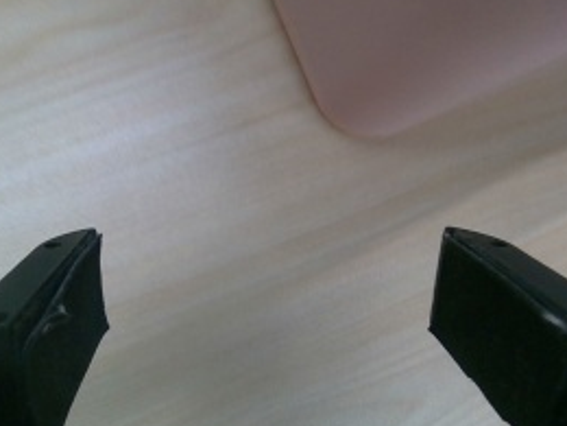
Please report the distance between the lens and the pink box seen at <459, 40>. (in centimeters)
20.7
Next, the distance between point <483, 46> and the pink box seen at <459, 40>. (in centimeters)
1.2
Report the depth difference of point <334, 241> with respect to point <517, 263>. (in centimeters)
9.5
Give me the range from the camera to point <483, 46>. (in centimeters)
21.0
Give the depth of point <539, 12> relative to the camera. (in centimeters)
22.1
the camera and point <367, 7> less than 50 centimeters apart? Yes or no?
yes
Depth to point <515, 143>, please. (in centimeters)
21.3
